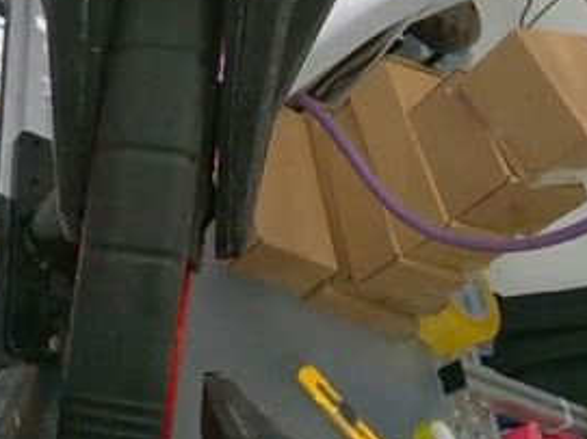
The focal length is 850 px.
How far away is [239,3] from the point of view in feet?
0.42

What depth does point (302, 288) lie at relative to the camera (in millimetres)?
786

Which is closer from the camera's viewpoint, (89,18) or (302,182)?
(89,18)

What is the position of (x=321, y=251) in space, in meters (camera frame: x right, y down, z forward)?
(0.023, 0.030, 0.772)

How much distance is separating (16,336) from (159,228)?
1.470ft

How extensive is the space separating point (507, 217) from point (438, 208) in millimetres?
56

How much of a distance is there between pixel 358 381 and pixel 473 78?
28.1cm

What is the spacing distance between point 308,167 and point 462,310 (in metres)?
0.22

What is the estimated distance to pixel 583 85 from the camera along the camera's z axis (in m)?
0.68

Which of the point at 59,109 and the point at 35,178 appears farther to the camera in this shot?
the point at 35,178

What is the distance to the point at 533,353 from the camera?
2410 millimetres

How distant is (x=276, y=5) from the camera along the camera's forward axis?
5.09 inches

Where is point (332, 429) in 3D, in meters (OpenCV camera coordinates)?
(0.032, 0.179, 0.730)

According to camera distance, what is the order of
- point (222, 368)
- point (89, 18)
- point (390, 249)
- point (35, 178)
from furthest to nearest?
point (390, 249) → point (222, 368) → point (35, 178) → point (89, 18)

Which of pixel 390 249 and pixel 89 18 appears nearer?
pixel 89 18

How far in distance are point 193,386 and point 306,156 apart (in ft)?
0.94

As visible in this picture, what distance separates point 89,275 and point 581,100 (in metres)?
0.60

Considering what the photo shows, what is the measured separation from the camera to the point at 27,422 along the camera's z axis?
127 mm

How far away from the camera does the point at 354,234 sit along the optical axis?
783mm

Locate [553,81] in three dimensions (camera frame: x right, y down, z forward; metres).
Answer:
(0.181, -0.097, 0.660)

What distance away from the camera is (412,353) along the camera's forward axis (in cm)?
88.3

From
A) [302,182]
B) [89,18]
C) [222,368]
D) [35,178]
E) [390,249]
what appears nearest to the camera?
[89,18]

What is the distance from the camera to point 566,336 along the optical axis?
2395 millimetres
